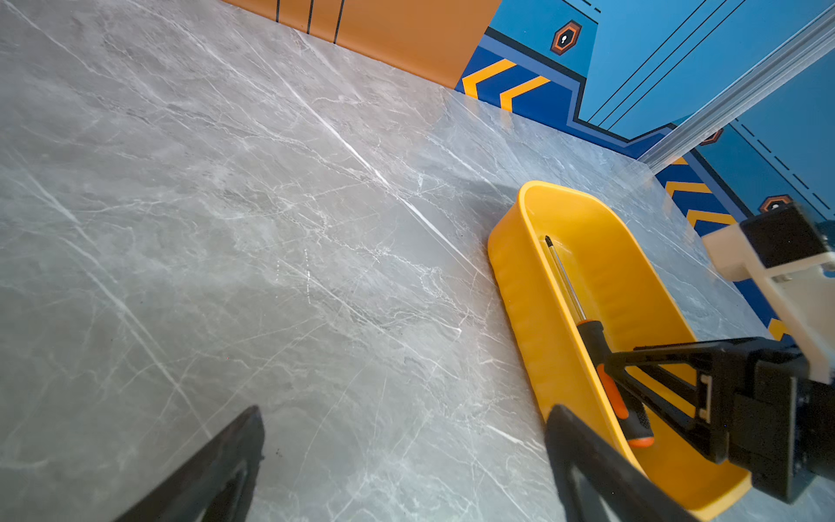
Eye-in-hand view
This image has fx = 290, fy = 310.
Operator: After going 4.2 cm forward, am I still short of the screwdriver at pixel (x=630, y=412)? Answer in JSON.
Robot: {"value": true}
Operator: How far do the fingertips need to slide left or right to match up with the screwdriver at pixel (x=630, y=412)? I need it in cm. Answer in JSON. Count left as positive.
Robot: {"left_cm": -18.6}
